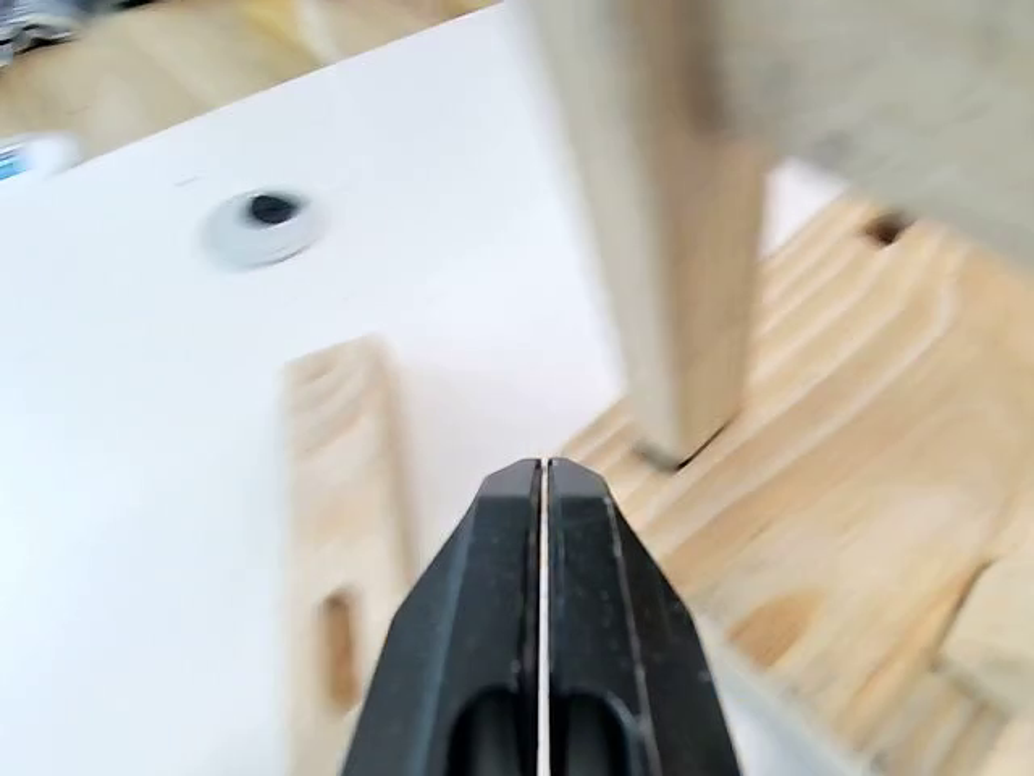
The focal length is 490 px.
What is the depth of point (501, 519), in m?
0.072
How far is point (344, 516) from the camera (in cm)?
15.8
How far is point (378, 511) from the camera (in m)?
0.158
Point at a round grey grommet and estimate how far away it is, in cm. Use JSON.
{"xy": [260, 227], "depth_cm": 24.8}
